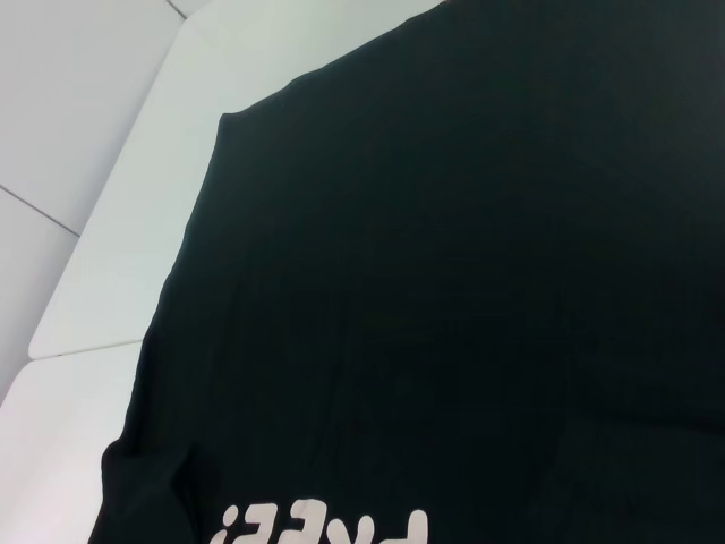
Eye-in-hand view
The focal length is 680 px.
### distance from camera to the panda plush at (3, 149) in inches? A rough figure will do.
not in frame

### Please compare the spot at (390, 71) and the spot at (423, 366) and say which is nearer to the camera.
the spot at (423, 366)

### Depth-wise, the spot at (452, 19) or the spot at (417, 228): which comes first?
the spot at (417, 228)

